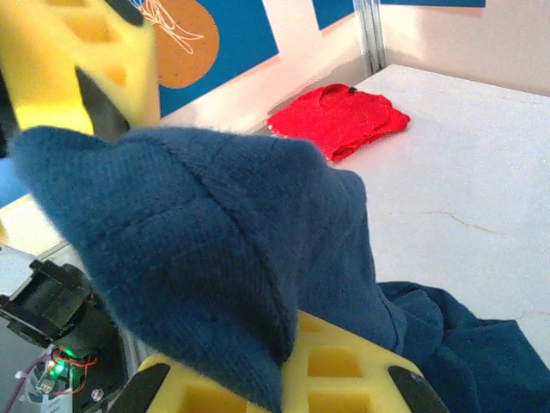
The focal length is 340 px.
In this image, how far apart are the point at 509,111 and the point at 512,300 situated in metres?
0.348

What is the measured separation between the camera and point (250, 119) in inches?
30.17

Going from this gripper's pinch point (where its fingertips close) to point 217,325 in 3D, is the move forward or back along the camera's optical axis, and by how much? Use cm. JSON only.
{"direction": "back", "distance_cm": 3.7}

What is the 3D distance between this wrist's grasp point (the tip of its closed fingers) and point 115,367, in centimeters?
42.7

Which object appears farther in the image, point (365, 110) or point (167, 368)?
point (365, 110)

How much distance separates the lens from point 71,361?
1.418 feet

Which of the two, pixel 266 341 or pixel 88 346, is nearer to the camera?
pixel 266 341

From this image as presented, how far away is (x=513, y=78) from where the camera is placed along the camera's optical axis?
0.571m

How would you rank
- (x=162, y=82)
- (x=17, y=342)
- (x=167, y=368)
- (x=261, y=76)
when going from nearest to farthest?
(x=167, y=368), (x=17, y=342), (x=162, y=82), (x=261, y=76)

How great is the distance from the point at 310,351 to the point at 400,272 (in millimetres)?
363

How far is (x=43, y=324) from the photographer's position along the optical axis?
37.2cm

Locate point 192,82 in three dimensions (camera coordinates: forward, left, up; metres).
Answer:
(0.667, 0.159, 0.246)

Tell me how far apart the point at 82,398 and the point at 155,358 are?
45.5 cm

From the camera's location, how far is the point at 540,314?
1.046ft

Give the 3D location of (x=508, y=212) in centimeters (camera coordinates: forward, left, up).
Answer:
(40.9, -28.7, -0.7)

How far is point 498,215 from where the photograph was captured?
0.410 metres

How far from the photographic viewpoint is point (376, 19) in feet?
2.491

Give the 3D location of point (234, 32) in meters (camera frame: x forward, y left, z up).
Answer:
(0.658, 0.077, 0.341)

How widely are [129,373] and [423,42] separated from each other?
786 mm

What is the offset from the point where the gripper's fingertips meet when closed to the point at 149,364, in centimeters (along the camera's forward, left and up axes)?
(-3.0, 2.5, 0.4)

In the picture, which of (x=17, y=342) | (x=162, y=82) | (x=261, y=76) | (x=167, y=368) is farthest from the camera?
(x=261, y=76)

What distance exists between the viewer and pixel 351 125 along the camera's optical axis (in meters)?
0.598

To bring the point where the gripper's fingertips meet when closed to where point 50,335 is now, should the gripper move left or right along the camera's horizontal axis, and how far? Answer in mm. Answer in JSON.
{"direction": "left", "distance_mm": 253}

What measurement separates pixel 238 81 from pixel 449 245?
1.708ft

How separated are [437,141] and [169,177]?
573mm

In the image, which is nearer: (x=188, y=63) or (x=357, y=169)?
(x=357, y=169)

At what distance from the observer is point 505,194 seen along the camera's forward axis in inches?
16.84
